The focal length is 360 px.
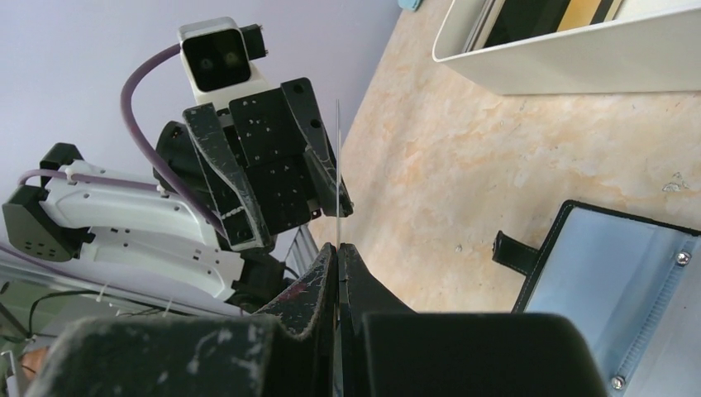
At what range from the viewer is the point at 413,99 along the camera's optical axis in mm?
554

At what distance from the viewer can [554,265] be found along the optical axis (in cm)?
23.6

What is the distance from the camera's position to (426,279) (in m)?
0.370

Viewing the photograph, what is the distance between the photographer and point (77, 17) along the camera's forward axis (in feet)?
2.159

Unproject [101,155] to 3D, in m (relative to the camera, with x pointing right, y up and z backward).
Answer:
(-0.507, 0.091, -0.719)

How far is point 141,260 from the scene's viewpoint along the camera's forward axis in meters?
0.461

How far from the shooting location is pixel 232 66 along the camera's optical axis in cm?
25.8

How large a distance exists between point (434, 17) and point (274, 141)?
485 millimetres

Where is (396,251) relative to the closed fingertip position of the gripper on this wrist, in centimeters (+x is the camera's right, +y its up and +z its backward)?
(6.0, -4.3, -29.5)

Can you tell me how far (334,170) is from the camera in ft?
0.697

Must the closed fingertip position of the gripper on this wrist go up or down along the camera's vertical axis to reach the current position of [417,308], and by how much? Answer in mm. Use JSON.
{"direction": "down", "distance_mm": 90}

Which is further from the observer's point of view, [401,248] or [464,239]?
[401,248]

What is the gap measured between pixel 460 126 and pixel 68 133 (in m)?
0.743

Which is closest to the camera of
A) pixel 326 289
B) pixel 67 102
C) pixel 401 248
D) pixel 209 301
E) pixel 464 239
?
pixel 326 289

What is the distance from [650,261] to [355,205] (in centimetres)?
45.8

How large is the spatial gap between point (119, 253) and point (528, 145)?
48.2 cm

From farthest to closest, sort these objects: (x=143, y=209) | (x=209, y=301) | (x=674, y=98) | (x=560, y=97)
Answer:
(x=209, y=301)
(x=143, y=209)
(x=560, y=97)
(x=674, y=98)

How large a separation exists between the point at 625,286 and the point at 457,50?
10.20 inches

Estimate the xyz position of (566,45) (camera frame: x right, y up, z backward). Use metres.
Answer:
(0.129, 0.093, -0.211)

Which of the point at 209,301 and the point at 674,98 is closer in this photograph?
the point at 674,98

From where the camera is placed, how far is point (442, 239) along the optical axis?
14.53 inches

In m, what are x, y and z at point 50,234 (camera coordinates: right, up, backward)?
(-0.335, -0.037, -0.394)

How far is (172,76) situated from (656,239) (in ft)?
2.632

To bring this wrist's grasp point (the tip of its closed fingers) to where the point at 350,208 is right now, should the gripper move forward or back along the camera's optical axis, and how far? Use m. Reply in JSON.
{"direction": "forward", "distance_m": 0.046}

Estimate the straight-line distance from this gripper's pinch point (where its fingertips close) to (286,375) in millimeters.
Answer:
108

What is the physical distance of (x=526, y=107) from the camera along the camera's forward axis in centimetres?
32.6

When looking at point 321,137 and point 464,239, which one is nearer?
point 321,137
